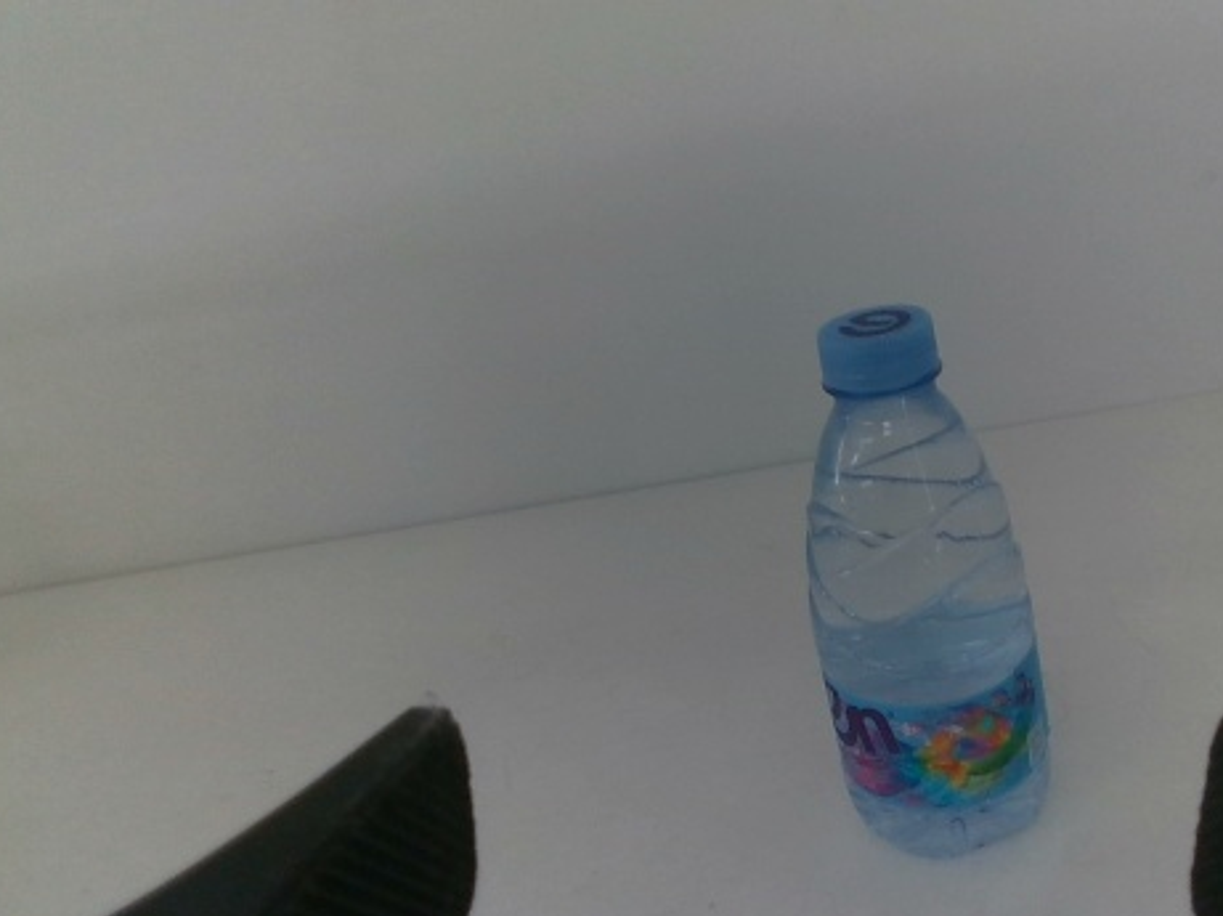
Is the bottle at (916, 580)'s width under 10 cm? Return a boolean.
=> True
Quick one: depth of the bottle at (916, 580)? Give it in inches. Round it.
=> That's 13 in.
